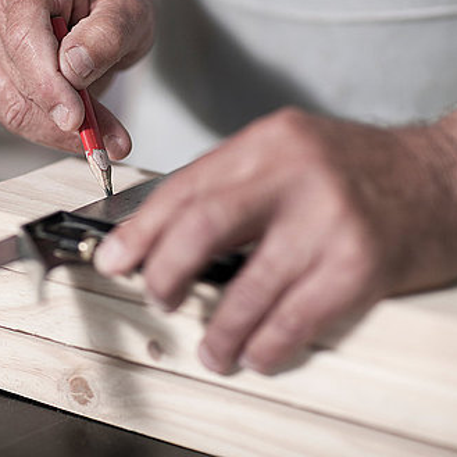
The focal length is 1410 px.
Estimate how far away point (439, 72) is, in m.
0.940
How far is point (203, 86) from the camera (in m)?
1.046
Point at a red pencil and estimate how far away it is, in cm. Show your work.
Location: (89, 128)
Opposite edges: (57, 17), (109, 195)
Apparent size = sqrt((109 - 57)^2 + (195 - 17)^2) = 185 px
True size: about 10.6 cm
Distance = focal length * true size / apparent size = 1410 * 10.6 / 185 = 80.8 cm
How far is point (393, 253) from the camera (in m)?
0.640
